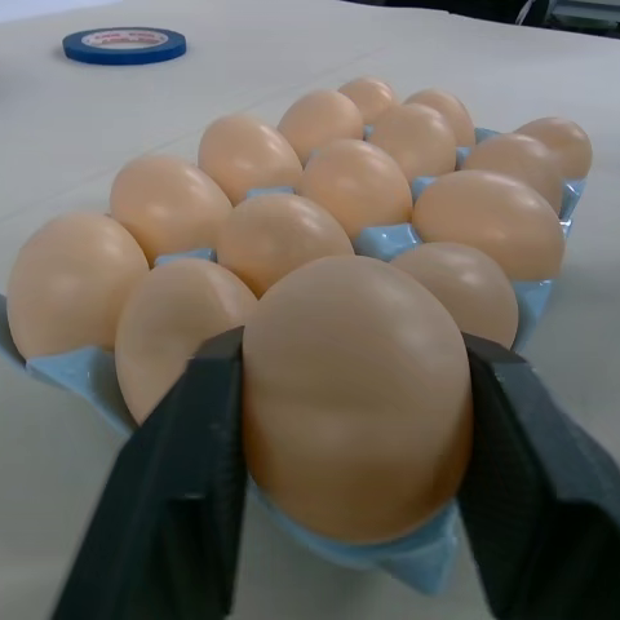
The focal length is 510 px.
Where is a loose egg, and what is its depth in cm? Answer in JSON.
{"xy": [354, 388], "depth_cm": 7.4}
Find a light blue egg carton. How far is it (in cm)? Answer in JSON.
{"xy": [62, 370], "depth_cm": 12.2}
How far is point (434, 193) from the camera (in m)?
0.169
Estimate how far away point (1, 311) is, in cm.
14.4
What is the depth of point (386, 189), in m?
0.171
